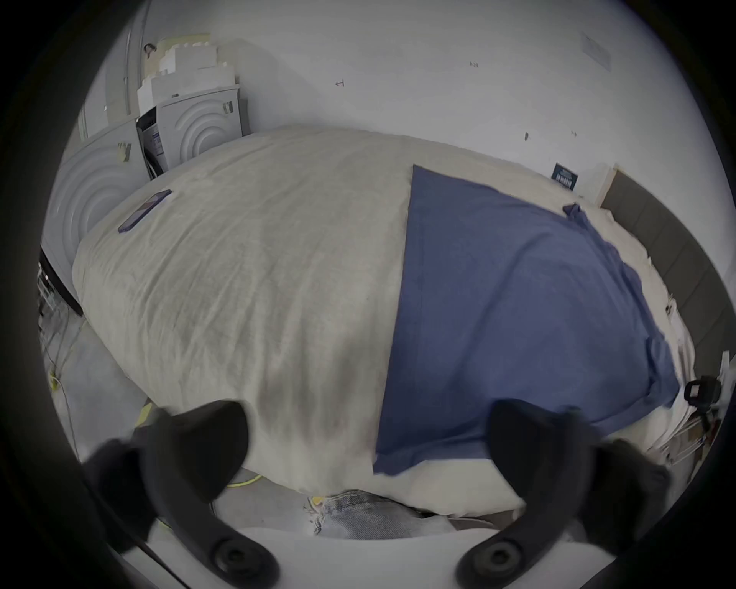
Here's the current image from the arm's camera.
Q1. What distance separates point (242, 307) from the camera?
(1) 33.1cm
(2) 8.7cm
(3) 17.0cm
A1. (3) 17.0cm

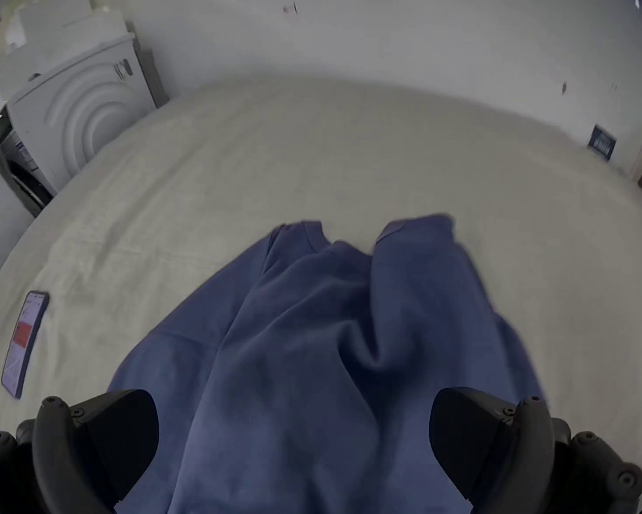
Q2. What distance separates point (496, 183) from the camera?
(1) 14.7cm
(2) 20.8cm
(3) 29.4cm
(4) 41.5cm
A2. (3) 29.4cm

